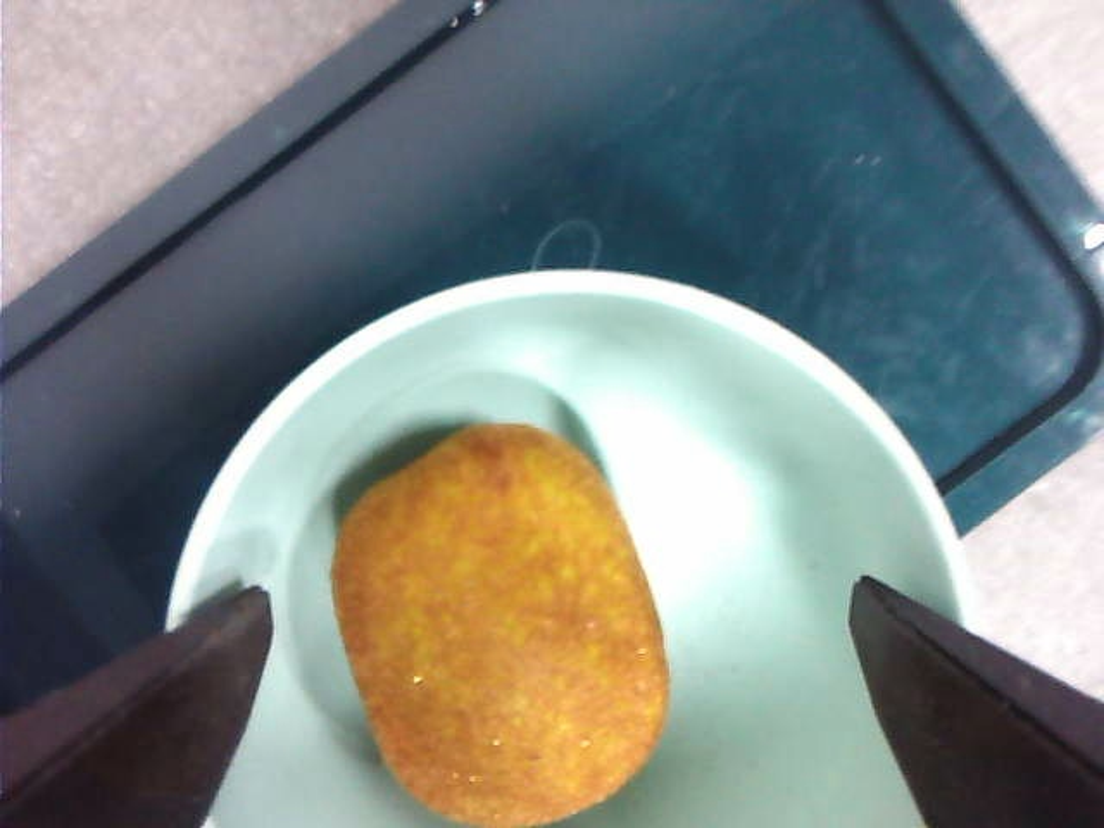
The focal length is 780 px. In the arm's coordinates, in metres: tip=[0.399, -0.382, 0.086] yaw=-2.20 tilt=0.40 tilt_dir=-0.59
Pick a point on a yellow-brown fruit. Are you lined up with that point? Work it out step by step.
Yellow-brown fruit: pixel (502, 627)
Where the gripper would land: (571, 592)
Gap right in the image ≈ -0.011 m
Gap up in the image ≈ -0.005 m
Image right, in the arm's axes = (cos(yaw), sin(yaw)) = (cos(-2.20), sin(-2.20)) = (-0.589, -0.808)
Image up, in the arm's axes = (-sin(yaw), cos(yaw)) = (0.808, -0.589)
Move = gap right * image right + gap up * image up = -0.011 * (-0.589, -0.808) + (-0.005) * (0.808, -0.589) = (0.002, 0.012) m
Target = tip + move = (0.399, -0.382) + (0.002, 0.012) = (0.401, -0.370) m
Length of the move = sqrt(0.002^2 + 0.012^2) = 0.012 m
Lined up (within 0.02 m)? 0.012 < 0.02, so yes
